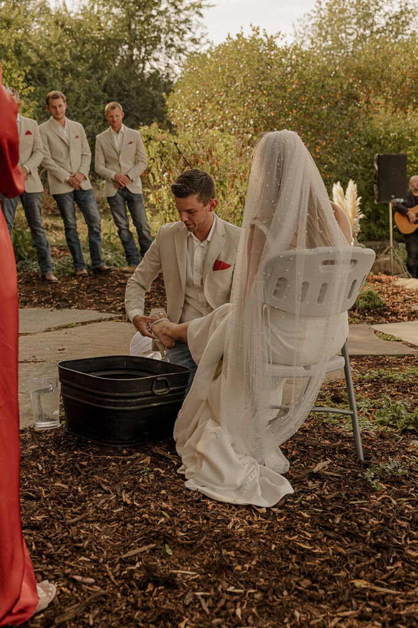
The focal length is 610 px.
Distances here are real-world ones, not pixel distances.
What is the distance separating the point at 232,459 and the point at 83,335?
3.15m

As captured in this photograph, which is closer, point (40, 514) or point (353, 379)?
point (40, 514)

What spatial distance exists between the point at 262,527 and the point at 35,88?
62.3 ft

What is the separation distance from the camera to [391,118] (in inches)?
631

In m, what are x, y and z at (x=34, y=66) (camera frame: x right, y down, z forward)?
(-5.60, -7.95, 19.45)

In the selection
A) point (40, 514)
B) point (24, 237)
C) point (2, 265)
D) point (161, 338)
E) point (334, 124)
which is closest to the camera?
point (2, 265)

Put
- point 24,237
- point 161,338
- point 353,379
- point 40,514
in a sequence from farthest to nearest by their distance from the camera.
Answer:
1. point 24,237
2. point 353,379
3. point 161,338
4. point 40,514

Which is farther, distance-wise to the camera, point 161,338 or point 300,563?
point 161,338

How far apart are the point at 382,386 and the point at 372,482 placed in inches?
60.9

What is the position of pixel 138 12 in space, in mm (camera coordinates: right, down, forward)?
(-2538, -10800, 21703)

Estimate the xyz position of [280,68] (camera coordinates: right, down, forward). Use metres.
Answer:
(1.81, -6.21, 15.35)

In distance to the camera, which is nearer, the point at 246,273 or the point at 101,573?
the point at 101,573

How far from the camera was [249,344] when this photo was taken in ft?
8.60

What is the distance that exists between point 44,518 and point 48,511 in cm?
6

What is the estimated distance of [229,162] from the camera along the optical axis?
28.4 ft

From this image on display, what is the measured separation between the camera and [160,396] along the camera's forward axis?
3.15 metres

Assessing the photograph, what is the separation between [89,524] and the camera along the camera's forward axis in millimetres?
2367

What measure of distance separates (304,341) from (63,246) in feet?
27.1

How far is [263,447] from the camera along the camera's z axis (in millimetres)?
2711

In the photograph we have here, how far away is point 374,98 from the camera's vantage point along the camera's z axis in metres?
17.6

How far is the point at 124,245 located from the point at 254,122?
7.96 meters

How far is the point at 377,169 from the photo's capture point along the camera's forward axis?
12852mm

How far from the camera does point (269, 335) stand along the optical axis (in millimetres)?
2605
